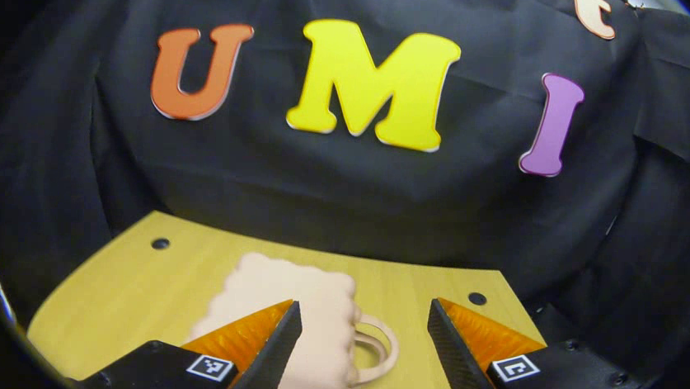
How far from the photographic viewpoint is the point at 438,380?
0.330 meters

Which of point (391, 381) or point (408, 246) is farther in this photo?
point (408, 246)

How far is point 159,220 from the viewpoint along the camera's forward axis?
2.107ft

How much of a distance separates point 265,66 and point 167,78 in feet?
1.007

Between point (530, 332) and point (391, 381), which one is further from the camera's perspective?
point (530, 332)

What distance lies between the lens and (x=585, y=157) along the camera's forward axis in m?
0.472

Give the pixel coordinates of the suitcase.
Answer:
(308,341)

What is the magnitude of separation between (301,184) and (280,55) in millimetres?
337

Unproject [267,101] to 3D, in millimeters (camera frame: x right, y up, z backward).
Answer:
(-176, 230, -530)

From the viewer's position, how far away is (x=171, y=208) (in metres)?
0.669

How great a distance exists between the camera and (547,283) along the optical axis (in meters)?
0.624

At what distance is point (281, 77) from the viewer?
509mm

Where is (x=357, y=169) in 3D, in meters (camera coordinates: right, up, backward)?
(0.026, 0.060, -0.562)

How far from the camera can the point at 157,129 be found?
1.877 ft

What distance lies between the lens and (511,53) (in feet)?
1.359

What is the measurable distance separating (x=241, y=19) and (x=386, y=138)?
0.493 metres

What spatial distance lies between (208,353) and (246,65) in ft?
2.013
